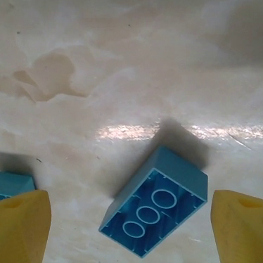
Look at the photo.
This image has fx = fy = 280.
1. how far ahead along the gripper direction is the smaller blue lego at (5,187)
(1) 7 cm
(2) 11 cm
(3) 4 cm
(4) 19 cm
1
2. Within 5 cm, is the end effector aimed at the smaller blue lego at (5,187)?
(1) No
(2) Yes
1
